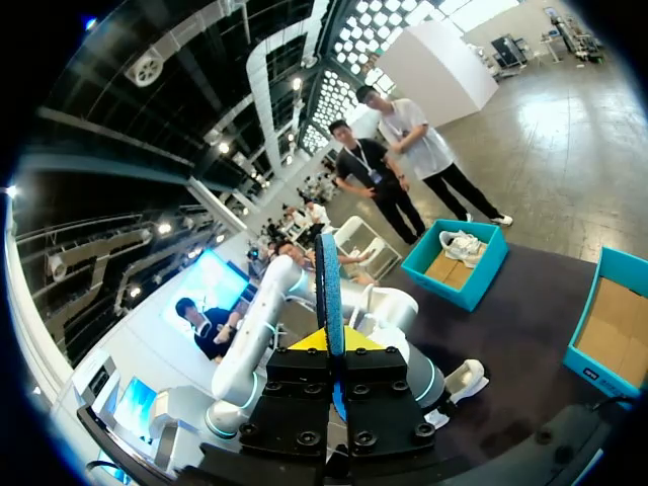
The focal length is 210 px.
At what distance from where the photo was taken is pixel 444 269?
2.877 feet

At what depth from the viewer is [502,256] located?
63.9 centimetres

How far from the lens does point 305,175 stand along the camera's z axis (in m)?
6.438

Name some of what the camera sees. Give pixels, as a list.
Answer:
- dark insole (329,289)

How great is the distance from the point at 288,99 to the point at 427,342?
268.11 inches

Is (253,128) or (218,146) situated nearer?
(218,146)

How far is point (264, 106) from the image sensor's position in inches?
162.24

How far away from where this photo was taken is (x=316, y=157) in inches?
250.49

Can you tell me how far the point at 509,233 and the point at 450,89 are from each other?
463.3cm

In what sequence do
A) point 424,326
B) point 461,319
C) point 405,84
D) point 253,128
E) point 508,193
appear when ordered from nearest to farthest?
point 461,319, point 424,326, point 508,193, point 405,84, point 253,128

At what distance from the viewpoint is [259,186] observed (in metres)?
6.278

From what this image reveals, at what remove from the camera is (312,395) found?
6.8cm

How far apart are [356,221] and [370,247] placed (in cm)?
35.0

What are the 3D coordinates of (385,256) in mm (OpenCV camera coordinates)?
(531, 88, 2371)

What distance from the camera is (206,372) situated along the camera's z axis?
241.0 cm

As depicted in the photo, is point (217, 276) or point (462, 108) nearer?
point (217, 276)

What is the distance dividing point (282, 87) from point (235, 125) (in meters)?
1.650

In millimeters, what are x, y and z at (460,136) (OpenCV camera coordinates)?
(2685, -2483, 3656)
